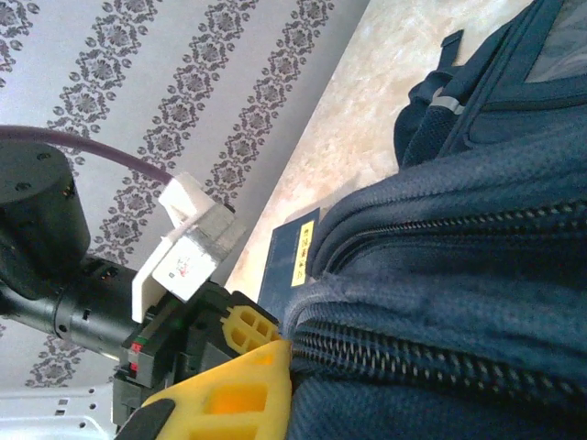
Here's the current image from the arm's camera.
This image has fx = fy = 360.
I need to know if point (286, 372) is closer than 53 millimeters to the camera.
No.
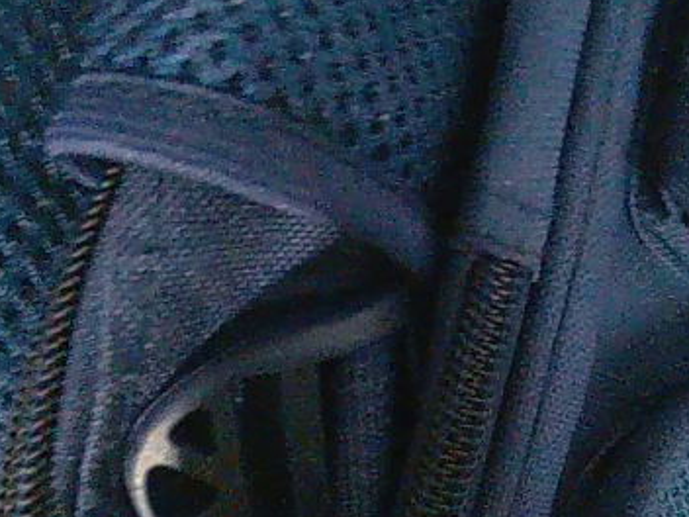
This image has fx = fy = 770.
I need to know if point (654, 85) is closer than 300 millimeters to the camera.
Yes.
